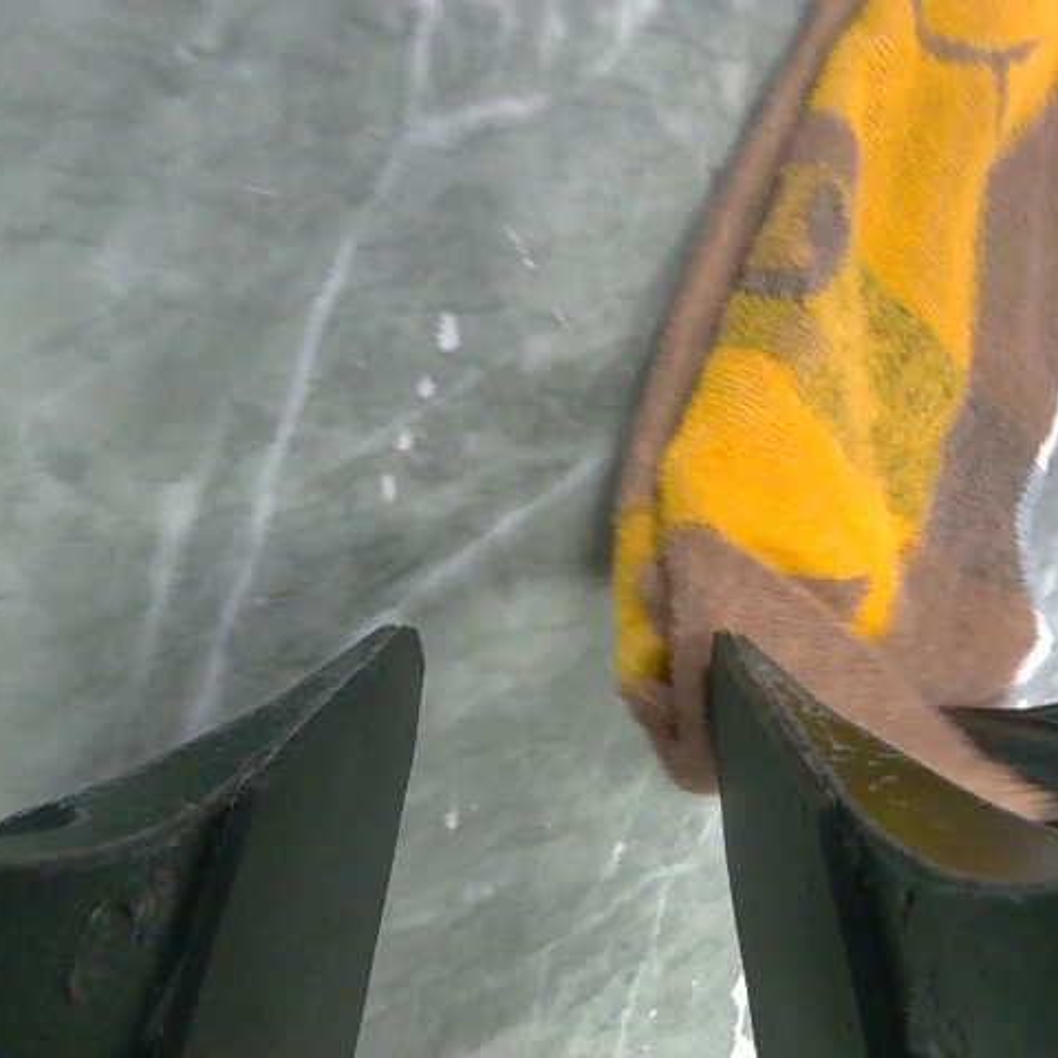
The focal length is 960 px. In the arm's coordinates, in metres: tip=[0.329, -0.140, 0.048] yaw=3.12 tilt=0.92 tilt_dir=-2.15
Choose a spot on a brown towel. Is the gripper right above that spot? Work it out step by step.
Brown towel: pixel (977, 133)
Spot straight below the gripper: (441, 595)
Offset right in the picture ≈ 0.130 m
Offset up in the picture ≈ 0.102 m
Picture right, in the arm's axes = (cos(yaw), sin(yaw)) = (cos(3.12), sin(3.12)) = (-1.000, 0.022)
Picture up, in the arm's axes = (-sin(yaw), cos(yaw)) = (-0.022, -1.000)
Move = offset right · picture right + offset up · picture up = 0.130 · (-1.000, 0.022) + 0.102 · (-0.022, -1.000) = (-0.132, -0.099) m
Target = tip + move = (0.329, -0.140) + (-0.132, -0.099) = (0.197, -0.239) m
Length of the move = √((-0.132)² + (-0.099)²) = 0.165 m
Lined up (within 0.02 m)? 0.165 ≥ 0.02, so no
